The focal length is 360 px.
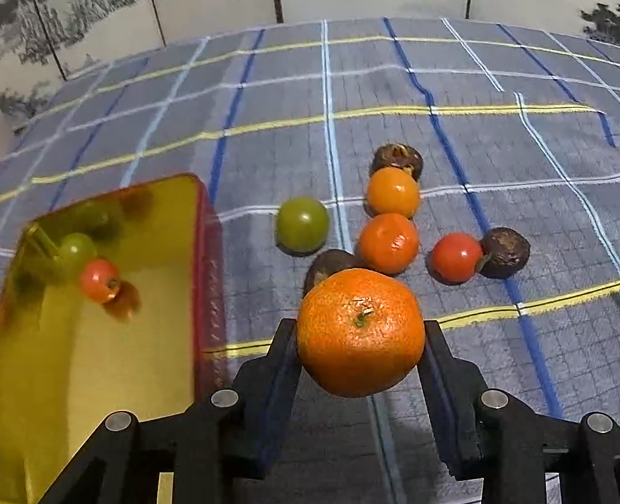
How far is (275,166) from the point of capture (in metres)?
0.31

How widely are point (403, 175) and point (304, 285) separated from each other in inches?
4.00

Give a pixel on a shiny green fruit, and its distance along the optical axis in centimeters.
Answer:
[302, 224], 22.9 centimeters

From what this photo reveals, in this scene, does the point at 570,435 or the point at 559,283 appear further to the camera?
the point at 559,283

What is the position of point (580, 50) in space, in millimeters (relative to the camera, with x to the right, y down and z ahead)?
(461, -353, 431)

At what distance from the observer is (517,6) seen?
66.4 cm

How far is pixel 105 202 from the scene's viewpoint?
0.25 metres

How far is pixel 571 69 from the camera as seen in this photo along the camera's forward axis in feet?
1.26

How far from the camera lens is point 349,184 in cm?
28.4

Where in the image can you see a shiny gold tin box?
[25, 414]

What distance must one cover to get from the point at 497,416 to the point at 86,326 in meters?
0.27

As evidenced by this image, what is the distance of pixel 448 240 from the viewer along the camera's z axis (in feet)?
0.70

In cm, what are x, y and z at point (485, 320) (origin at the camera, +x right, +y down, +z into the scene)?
(10.6, 4.3, 20.1)

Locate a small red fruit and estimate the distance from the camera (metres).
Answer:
(99, 281), 0.228 metres

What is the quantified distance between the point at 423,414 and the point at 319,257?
10.9 cm

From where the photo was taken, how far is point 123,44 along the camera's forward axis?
1011 millimetres

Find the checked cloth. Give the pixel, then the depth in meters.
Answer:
(563, 165), 0.270 meters

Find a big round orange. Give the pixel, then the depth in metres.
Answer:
(360,332), 0.093 metres

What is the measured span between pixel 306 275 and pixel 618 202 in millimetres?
281

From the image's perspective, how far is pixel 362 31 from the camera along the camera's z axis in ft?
1.58

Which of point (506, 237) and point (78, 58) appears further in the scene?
point (78, 58)

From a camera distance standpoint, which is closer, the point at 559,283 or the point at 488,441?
the point at 488,441

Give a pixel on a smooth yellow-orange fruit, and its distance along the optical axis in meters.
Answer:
[393, 191], 0.237 meters
